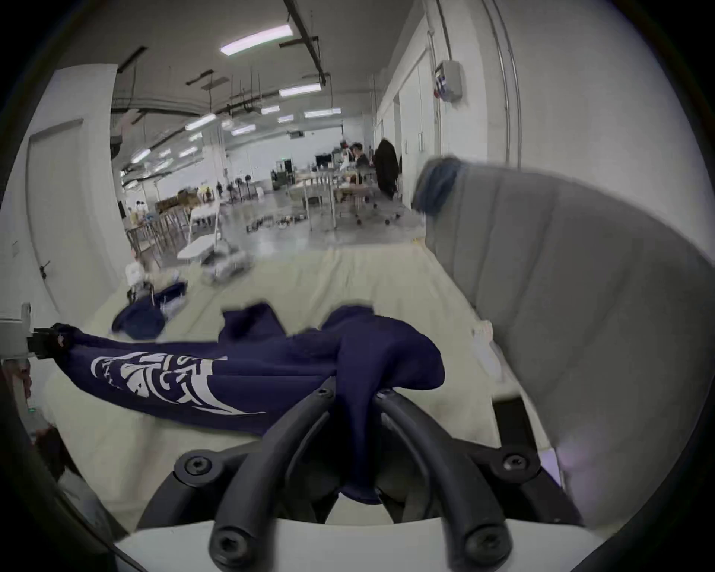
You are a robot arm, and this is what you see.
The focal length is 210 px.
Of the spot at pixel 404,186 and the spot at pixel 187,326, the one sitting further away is the spot at pixel 404,186.
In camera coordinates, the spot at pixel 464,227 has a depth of 19.5 in.
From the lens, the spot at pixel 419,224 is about 108.8 in away.
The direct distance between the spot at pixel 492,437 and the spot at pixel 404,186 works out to 142.3 in.
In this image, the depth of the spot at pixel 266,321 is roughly 19.9 in.
